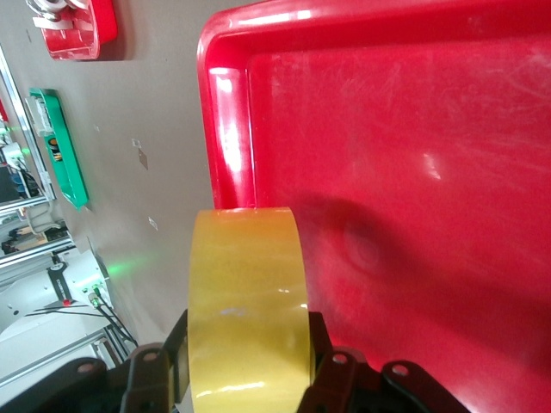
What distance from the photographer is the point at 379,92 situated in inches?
6.61

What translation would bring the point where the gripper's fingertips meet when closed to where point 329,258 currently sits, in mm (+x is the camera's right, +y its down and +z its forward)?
(47, -24, 71)

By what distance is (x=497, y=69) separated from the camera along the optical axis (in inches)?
5.00

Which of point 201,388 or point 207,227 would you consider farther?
point 207,227

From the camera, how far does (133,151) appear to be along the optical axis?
502 millimetres

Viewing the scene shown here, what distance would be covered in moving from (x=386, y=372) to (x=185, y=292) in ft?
1.503

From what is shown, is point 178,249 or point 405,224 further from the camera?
point 178,249

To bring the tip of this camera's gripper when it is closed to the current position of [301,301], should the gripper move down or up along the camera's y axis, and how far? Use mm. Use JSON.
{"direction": "up", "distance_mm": 21}

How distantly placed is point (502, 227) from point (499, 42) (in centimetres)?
7.5

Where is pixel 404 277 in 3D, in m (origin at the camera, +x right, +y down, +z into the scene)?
(0.073, 0.040, 0.191)

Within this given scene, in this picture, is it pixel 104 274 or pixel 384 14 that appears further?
pixel 104 274

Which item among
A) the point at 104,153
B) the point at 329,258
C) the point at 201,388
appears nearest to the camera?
the point at 201,388

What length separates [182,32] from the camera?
0.959 ft

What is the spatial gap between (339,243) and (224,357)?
117 millimetres

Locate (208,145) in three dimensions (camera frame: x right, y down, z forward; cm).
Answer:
(-5.3, -4.8, 25.8)

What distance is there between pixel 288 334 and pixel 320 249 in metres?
0.112

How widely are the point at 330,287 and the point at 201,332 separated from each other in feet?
0.431

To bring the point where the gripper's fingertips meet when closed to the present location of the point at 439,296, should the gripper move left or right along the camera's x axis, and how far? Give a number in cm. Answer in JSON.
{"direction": "right", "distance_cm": 9.7}

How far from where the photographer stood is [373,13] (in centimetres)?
13.8

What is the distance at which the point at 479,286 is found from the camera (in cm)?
15.8

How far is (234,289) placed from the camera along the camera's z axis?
13.9cm

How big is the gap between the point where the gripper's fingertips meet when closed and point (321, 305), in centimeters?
10.6

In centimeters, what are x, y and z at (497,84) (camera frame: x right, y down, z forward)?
(8.5, -4.8, 12.8)

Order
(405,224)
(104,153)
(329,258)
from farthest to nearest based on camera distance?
(104,153) → (329,258) → (405,224)

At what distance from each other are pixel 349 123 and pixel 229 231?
0.300 feet

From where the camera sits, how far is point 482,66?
130mm

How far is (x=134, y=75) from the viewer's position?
407mm
